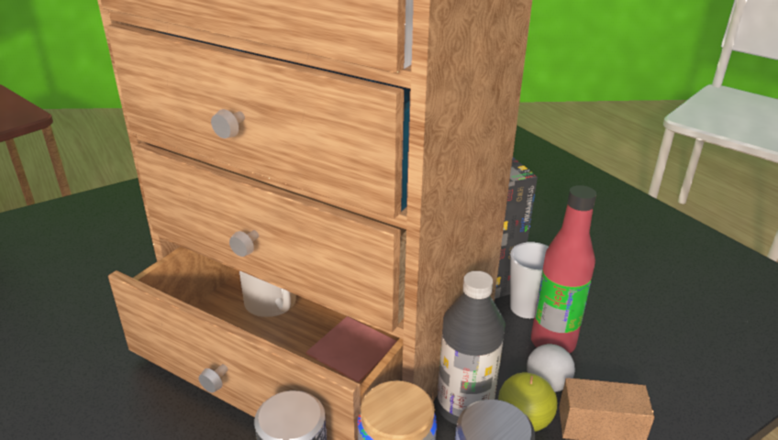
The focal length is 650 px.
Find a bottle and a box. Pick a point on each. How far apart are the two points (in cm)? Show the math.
Bottle: at (470, 347), depth ≈ 68.8 cm
Box: at (605, 411), depth ≈ 71.2 cm
Offset in the image plane ≈ 16.7 cm
Depth offset = 71.2 - 68.8 = 2.4 cm
Straight-line distance = √(offset in the image plane² + depth offset²) = √(16.7² + 2.4²) = 16.9 cm
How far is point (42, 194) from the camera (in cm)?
245.1
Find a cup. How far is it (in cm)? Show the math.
Location: (526, 277)
Edges: (516, 314), (531, 242)
Apparent span = √((531 - 516)² + (314 - 242)²) = 74 px
Physical span ≈ 10.3 cm
Distance = focal length · physical span / apparent span = 650 · 10.3 / 74 = 90.5 cm
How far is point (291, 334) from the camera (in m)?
0.858
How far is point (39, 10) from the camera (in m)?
2.868
